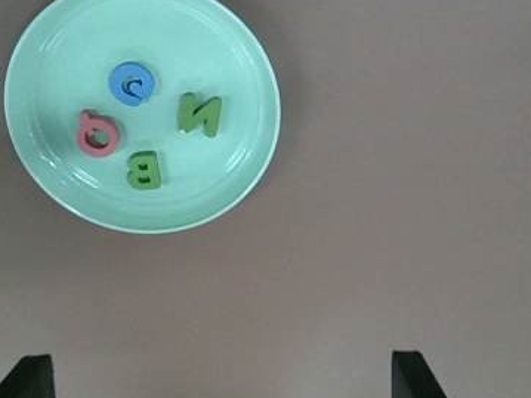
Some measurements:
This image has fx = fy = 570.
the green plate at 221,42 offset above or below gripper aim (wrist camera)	111 millimetres up
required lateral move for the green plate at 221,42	left
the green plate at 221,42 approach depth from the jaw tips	266 millimetres
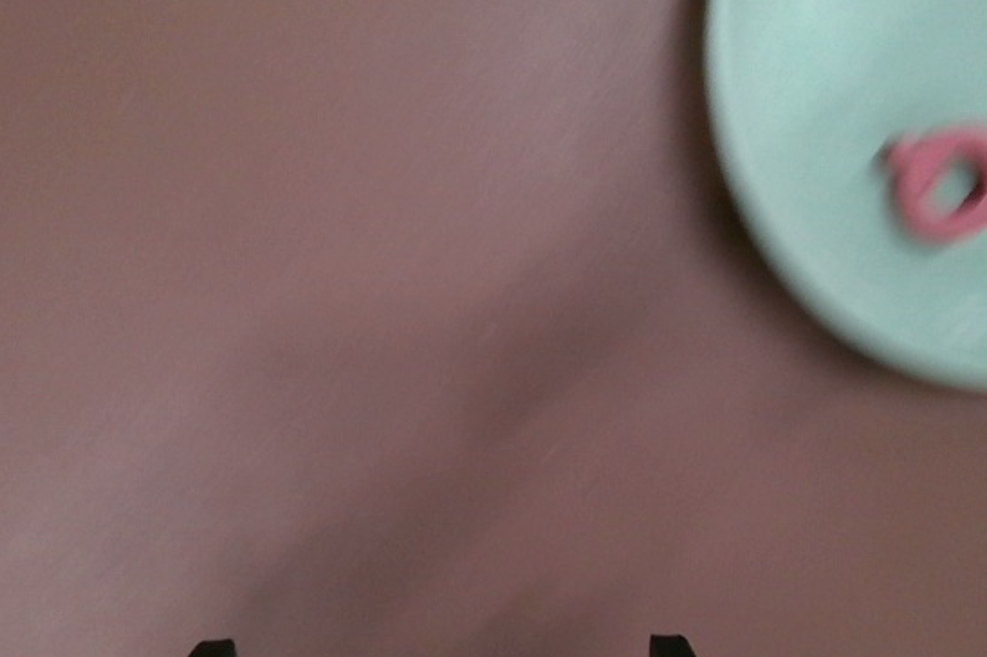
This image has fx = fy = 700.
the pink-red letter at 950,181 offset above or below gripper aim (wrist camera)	119 millimetres up
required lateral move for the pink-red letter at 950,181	right
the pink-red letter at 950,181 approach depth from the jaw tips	59 millimetres
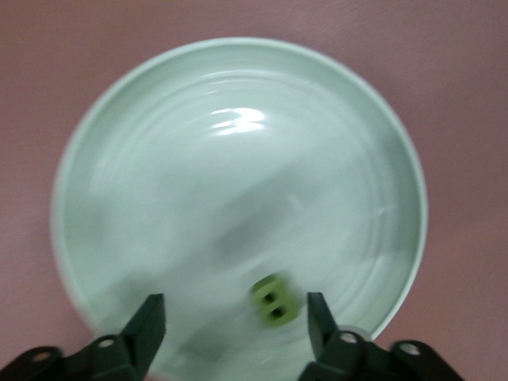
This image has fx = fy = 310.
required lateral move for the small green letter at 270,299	right
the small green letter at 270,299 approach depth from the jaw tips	26 millimetres
